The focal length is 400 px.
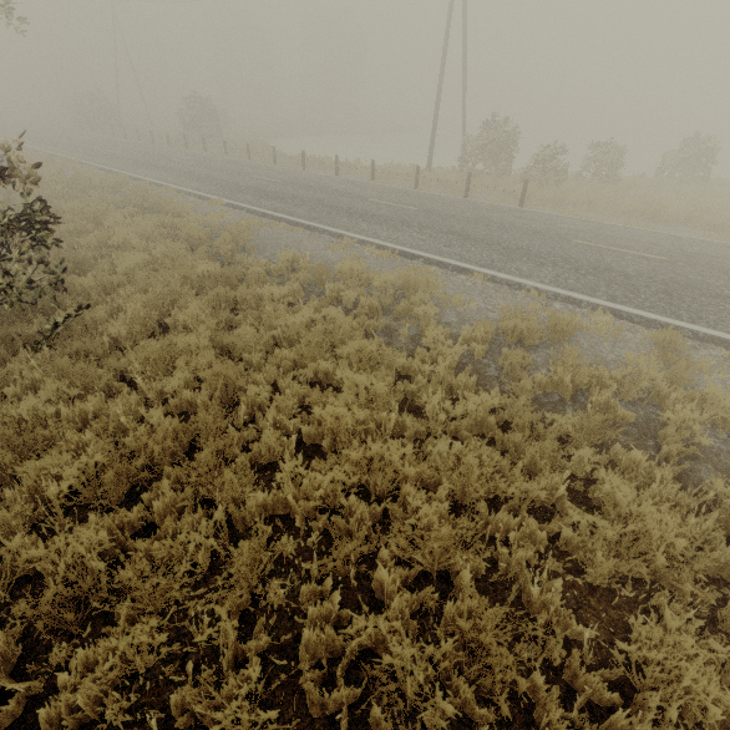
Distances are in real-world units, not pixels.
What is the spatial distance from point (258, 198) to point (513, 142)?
14314 millimetres

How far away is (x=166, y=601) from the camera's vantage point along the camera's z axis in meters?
3.20

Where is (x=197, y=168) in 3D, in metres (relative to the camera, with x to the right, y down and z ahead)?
(-8.59, -10.08, 20.10)

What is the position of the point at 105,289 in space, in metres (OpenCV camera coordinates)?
(-5.27, -1.54, 8.00)

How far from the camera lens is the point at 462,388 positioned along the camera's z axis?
561 centimetres

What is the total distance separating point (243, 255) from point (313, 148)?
31.4m

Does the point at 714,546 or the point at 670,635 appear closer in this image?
the point at 670,635

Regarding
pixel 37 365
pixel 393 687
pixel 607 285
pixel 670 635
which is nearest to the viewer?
pixel 393 687

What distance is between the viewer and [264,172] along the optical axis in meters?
19.7

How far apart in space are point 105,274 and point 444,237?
8315 mm

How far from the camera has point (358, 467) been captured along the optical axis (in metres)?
4.17

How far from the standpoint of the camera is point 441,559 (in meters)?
3.57

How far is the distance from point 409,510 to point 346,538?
2.14 ft

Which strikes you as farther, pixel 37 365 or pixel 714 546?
pixel 37 365

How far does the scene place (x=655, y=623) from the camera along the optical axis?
3.20 m

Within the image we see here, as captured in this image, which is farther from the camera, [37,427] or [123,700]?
[37,427]

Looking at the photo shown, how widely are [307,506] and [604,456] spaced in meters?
3.57

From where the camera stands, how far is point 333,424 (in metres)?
4.71

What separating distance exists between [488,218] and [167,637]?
13.2 meters

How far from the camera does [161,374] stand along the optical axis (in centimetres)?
542

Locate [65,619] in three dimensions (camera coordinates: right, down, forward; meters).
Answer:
(-2.33, 1.98, 3.13)

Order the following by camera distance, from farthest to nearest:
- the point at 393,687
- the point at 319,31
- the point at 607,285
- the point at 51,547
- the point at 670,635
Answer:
the point at 319,31 > the point at 607,285 > the point at 51,547 > the point at 670,635 > the point at 393,687

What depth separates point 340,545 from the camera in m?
3.76
